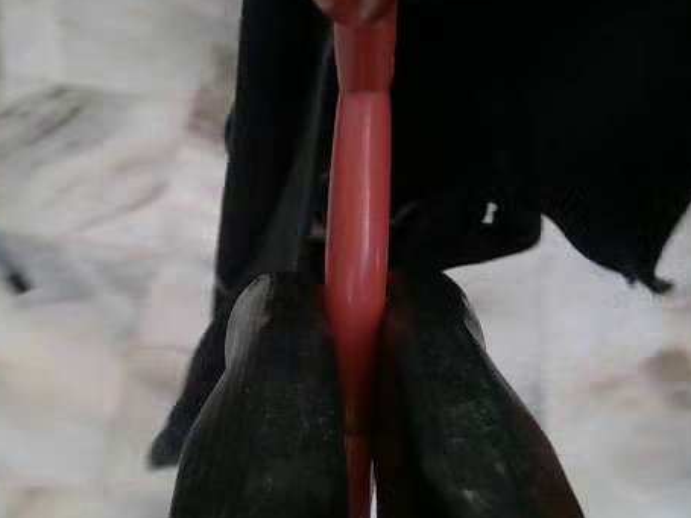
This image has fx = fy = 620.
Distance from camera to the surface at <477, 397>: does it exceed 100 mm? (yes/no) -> No
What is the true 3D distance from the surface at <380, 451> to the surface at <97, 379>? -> Roughly 822 mm
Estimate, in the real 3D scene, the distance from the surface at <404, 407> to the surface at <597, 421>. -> Roughly 900 mm
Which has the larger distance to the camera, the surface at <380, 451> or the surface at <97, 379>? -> The surface at <97, 379>
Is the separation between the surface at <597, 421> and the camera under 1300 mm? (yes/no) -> Yes
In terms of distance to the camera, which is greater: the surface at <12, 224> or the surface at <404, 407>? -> The surface at <12, 224>
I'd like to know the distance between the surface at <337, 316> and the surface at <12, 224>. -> Roughly 934 mm
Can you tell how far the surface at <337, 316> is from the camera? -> Roughly 82 mm
